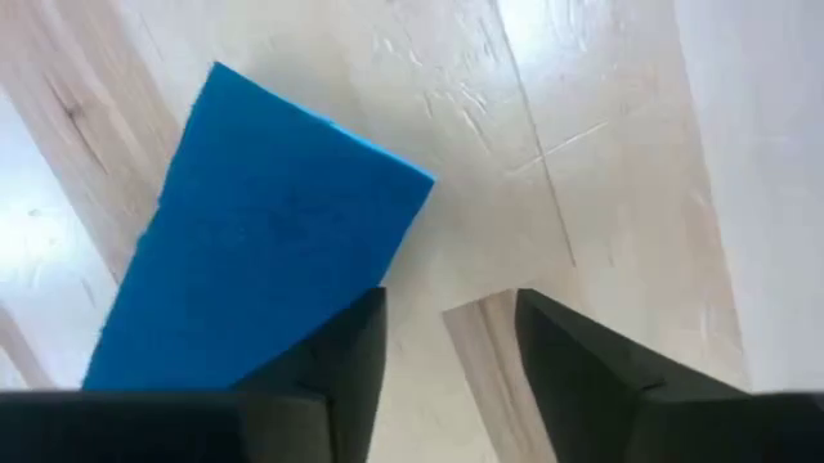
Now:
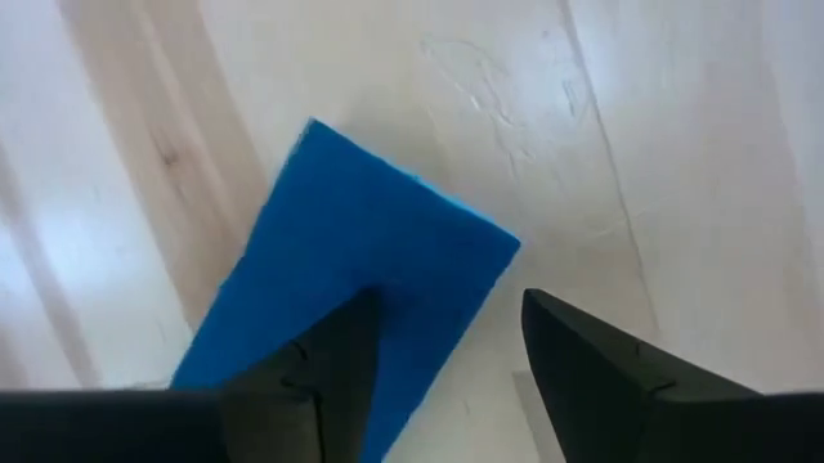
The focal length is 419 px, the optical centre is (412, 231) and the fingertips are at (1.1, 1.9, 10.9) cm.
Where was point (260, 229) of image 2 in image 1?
[174, 180]
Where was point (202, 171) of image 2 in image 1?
[108, 121]
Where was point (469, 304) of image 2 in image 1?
[389, 242]
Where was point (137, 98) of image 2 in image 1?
[22, 43]
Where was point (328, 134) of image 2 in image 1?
[236, 79]
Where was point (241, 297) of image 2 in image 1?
[160, 254]
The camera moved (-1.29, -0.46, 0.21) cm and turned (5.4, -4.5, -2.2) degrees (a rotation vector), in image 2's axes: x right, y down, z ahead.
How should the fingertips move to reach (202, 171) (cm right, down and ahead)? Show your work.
Same point in image 1: (108, 121)
Lens distortion: small
Corrected for the turn = (108, 121) rotated by (-5.4, 4.5, 2.2) degrees = (164, 157)
Disparity in x = 164 - 202 = -38 px
Pixels from centre = 164 - 412 = -248 px
Depth = (focal length * move right - pixels from centre * move ahead) / disparity = (419 * (-1.29) - (-248) * 0.21) / (-38) = (-540.51 - (-52.08)) / (-38) = -488.43 / (-38) = 12.9 cm
Right of the camera = (x - centre x) * depth / focal length = (202 - 412) * 12.9 / 419 = -6.5 cm
Down from the camera = (y - centre y) * depth / focal length = (171 - 231) * 12.9 / 419 = -1.8 cm
From the fingertips = (right, down, depth) - fingertips = (-6.5, -1.8, 12.9) - (1.1, 1.9, 10.9) = (-7.6, -3.7, 2.0) cm
Between the fingers? no
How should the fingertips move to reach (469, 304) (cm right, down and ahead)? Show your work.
Same point in image 1: (389, 242)
Lens distortion: small
Corrected for the turn = (389, 242) rotated by (-5.4, 4.5, 2.2) degrees = (421, 281)
Disparity in x = 421 - 469 = -48 px
Pixels from centre = 421 - 412 = 9 px
Depth = (focal length * move right - pixels from centre * move ahead) / disparity = (419 * (-1.29) - 9 * 0.21) / (-48) = (-540.51 - 1.89) / (-48) = -542.4 / (-48) = 11.3 cm
Right of the camera = (x - centre x) * depth / focal length = (469 - 412) * 11.3 / 419 = 1.5 cm
Down from the camera = (y - centre y) * depth / focal length = (304 - 231) * 11.3 / 419 = 2.0 cm
From the fingertips = (right, down, depth) - fingertips = (1.5, 2.0, 11.3) - (1.1, 1.9, 10.9) = (0.4, 0.1, 0.4) cm
Between the fingers? yes
